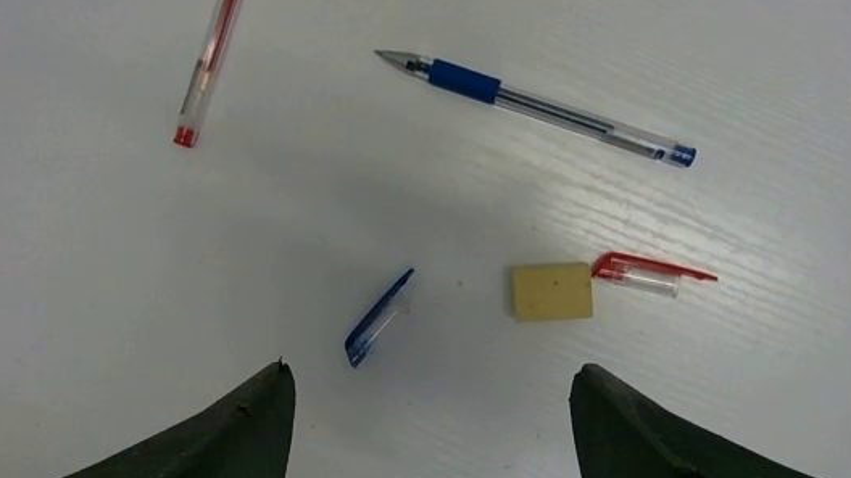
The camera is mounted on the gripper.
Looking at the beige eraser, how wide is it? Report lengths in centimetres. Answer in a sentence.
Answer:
From the image, the width of the beige eraser is estimated at 3.2 centimeters.
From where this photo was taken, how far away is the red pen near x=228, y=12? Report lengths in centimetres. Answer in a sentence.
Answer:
The depth of the red pen near x=228, y=12 is 27.1 centimeters.
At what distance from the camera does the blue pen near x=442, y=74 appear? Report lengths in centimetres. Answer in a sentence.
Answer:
The distance between the camera and the blue pen near x=442, y=74 comes out to 26.2 centimeters.
